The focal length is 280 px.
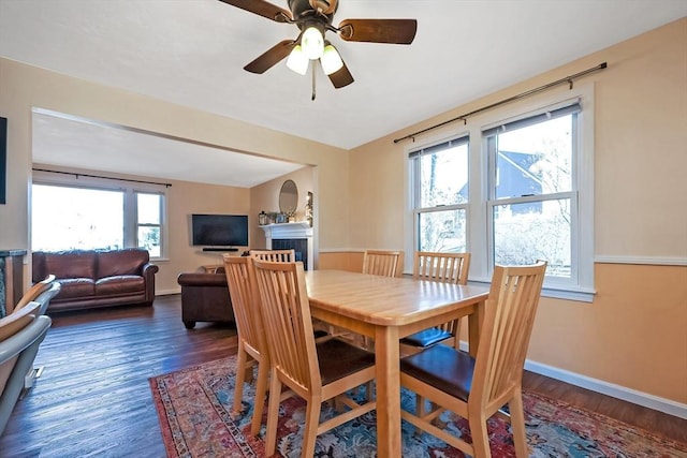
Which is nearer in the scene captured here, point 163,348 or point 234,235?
point 163,348

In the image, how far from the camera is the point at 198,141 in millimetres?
2945

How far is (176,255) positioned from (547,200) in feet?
20.8

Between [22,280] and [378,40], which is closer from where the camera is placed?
[378,40]

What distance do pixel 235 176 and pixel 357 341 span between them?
464cm

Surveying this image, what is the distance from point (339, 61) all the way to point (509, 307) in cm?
157

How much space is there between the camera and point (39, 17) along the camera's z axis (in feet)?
5.67

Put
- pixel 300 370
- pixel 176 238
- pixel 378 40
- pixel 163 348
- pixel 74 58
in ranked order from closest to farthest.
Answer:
pixel 300 370 < pixel 378 40 < pixel 74 58 < pixel 163 348 < pixel 176 238

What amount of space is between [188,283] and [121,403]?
5.56 ft

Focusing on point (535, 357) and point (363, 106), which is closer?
point (535, 357)

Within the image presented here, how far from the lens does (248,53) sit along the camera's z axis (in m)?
2.06

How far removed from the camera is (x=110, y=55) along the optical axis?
207cm

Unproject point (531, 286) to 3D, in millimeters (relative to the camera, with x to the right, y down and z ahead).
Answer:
(766, 236, 1158)

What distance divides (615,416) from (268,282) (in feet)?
7.35

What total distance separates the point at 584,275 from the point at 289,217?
4181mm

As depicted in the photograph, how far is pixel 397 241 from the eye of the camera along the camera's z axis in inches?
138

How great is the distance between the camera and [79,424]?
1.67 metres

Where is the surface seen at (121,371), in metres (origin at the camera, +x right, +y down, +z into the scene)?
(-1.81, 1.17, 2.33)

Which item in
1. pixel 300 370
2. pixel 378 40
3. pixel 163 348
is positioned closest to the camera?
pixel 300 370

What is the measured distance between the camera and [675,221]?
5.79ft

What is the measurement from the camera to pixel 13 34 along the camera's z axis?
187cm

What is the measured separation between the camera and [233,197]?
21.9ft

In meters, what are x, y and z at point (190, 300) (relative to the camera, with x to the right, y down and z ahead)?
(-1.86, 0.87, 3.46)
